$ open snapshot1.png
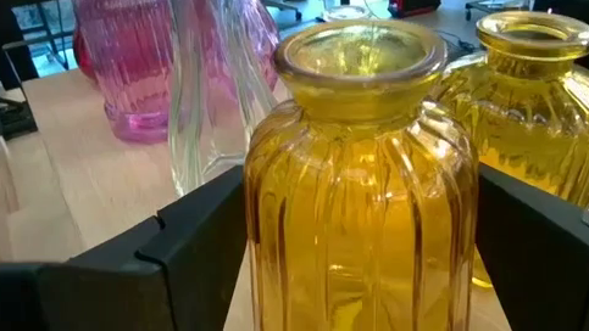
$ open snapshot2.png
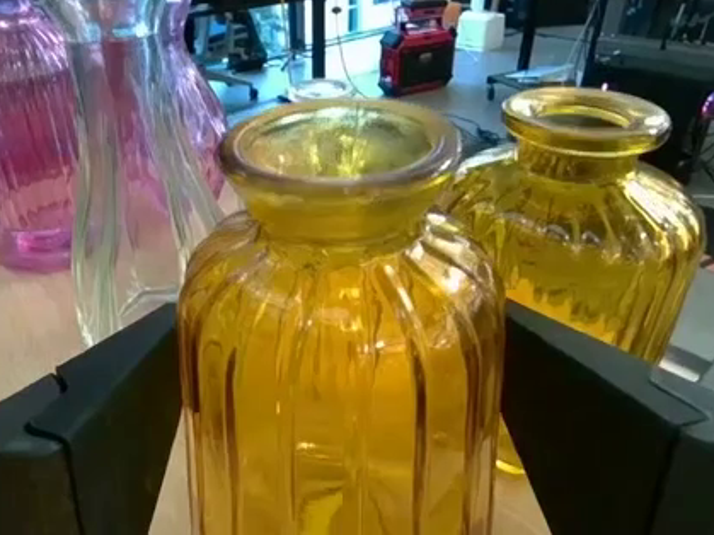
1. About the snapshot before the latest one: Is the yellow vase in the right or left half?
Right.
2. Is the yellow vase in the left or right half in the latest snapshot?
Right.
